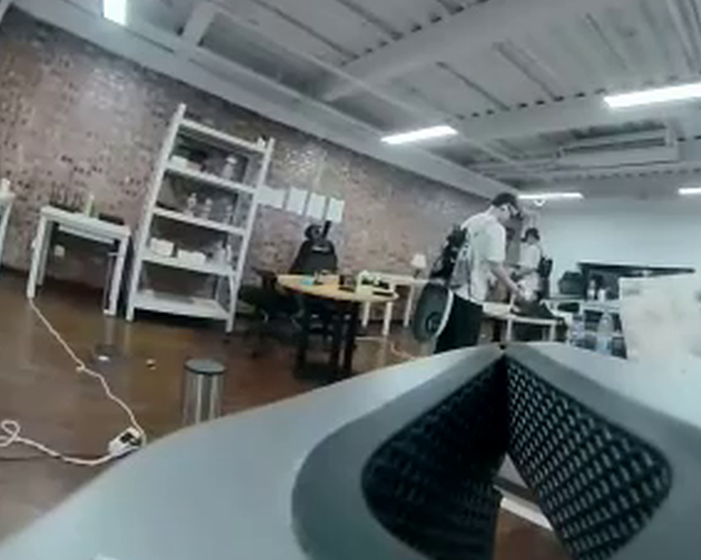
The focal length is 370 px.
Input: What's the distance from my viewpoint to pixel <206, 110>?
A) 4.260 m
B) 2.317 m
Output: A) 4.260 m
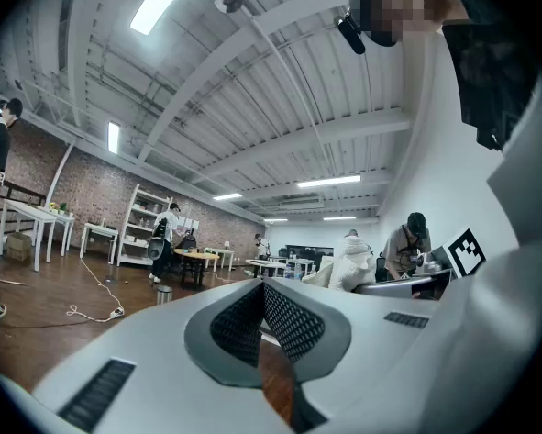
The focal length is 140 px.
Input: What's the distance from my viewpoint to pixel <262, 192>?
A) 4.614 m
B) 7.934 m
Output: A) 4.614 m
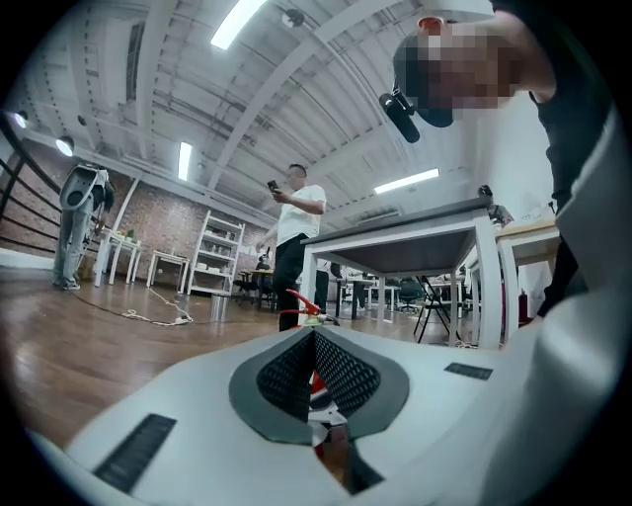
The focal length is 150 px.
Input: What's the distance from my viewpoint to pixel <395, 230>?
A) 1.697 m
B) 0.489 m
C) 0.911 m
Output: B) 0.489 m
